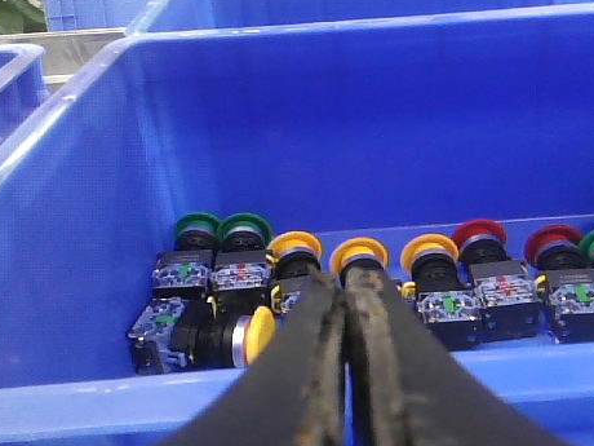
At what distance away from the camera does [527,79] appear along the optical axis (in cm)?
41.6

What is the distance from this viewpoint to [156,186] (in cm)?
43.5

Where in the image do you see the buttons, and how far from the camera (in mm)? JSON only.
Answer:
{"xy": [459, 283], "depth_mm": 384}

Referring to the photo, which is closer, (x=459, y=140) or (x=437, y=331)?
(x=437, y=331)

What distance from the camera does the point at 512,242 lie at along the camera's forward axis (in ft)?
1.485

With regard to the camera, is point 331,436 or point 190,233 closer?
point 331,436

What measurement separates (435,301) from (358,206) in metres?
0.118

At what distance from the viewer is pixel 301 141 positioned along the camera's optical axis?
44.0cm

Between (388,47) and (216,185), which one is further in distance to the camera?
(216,185)

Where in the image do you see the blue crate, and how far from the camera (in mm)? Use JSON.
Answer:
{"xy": [47, 225], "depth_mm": 279}

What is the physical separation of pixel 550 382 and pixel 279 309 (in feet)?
0.801

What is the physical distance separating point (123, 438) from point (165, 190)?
0.938ft

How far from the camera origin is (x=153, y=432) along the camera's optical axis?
0.168 meters

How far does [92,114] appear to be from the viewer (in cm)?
34.0

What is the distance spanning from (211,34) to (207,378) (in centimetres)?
29.1

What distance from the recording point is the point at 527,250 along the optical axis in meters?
0.416

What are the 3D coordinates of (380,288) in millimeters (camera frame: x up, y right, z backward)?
(-11, 14, -105)

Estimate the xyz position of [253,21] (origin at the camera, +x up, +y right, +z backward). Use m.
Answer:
(0.218, -0.047, -0.682)

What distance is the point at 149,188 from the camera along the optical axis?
0.423 metres
